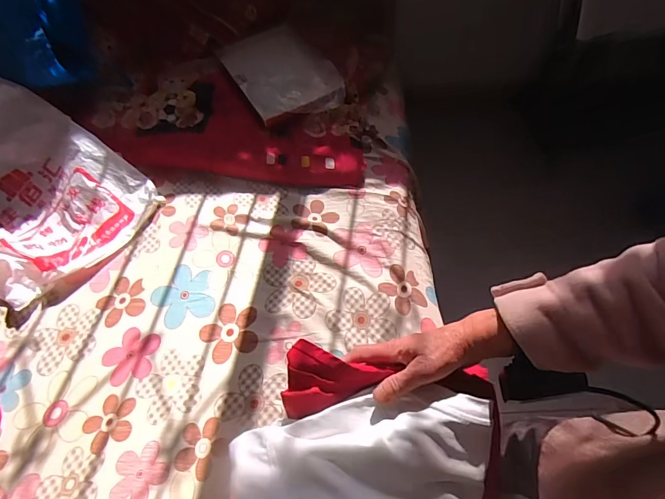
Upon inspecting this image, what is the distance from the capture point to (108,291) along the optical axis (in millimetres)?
841

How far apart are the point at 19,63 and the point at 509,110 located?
1714 millimetres

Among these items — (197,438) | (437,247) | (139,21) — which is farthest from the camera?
(437,247)

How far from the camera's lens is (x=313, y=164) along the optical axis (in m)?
0.958

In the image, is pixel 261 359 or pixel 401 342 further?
pixel 261 359

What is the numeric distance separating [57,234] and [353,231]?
67.3cm

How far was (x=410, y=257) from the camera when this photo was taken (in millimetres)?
870

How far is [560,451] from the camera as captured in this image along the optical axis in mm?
545

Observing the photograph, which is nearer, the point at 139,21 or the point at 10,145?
the point at 10,145

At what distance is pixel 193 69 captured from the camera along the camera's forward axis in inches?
42.02

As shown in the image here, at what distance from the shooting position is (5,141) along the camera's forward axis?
909 millimetres

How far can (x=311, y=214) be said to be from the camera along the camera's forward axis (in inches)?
36.63

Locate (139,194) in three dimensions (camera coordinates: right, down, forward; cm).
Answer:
(-45.7, -13.0, 94.5)

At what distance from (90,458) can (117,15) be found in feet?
3.509

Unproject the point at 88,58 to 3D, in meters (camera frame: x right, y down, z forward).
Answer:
(-0.594, -0.466, 0.967)

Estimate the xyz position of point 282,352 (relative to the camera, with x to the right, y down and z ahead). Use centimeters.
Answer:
(-9.4, 19.3, 75.4)

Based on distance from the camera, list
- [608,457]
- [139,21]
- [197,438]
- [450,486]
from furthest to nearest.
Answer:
[139,21] > [197,438] > [608,457] > [450,486]

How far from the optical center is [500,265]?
2022 millimetres

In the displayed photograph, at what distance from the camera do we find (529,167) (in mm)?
1923

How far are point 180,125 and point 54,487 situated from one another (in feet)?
2.532

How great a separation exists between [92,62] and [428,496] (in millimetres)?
1133

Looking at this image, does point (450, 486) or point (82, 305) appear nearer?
point (450, 486)

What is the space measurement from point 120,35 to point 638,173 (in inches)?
81.84
